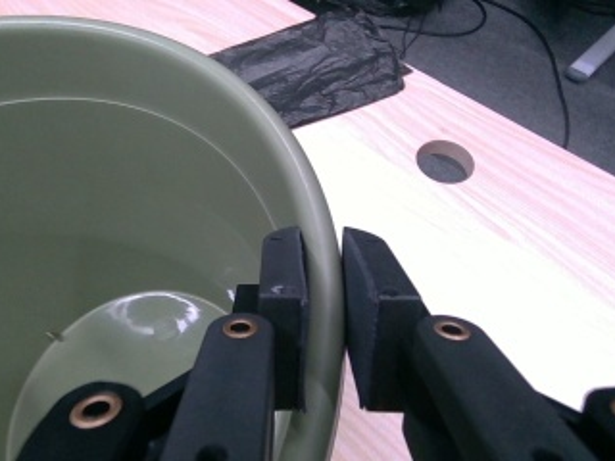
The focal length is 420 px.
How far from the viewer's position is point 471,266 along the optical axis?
0.324m

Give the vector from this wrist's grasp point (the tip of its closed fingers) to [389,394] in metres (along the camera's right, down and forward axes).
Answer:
(0.014, 0.021, -0.036)

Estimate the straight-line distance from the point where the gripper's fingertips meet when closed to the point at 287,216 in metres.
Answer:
0.015

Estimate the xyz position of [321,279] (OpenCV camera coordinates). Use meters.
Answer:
(0.003, 0.011, 0.091)

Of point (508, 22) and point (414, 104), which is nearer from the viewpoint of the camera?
point (414, 104)

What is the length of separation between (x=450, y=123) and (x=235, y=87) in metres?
0.316

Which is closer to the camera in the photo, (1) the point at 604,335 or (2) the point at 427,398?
(2) the point at 427,398

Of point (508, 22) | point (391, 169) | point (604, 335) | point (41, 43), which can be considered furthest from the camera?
point (508, 22)

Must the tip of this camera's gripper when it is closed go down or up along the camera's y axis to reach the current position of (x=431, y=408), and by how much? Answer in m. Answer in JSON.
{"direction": "down", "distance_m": 0.019}

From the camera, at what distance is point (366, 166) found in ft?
1.216

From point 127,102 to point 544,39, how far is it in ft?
5.765

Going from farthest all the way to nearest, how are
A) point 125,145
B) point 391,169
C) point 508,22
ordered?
point 508,22 → point 391,169 → point 125,145

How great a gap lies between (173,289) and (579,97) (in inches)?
61.85

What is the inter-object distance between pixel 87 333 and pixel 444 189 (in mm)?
289

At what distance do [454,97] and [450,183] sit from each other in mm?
108

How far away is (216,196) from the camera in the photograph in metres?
0.177

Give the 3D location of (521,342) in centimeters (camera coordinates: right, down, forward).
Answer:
(14.6, 7.7, 29.5)

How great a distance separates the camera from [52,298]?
0.204 metres

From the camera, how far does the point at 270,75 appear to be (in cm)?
42.3

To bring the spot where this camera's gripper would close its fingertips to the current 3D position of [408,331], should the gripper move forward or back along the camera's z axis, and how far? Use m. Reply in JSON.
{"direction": "back", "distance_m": 0.039}

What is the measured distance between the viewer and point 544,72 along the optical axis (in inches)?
57.00

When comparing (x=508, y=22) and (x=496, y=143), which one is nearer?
(x=496, y=143)

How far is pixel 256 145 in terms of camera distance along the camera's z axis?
0.129 meters

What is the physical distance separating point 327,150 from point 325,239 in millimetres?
293

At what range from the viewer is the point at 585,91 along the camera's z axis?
1.402 meters

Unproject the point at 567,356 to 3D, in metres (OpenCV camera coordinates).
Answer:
(0.175, 0.085, 0.292)

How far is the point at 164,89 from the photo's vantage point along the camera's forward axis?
0.158m
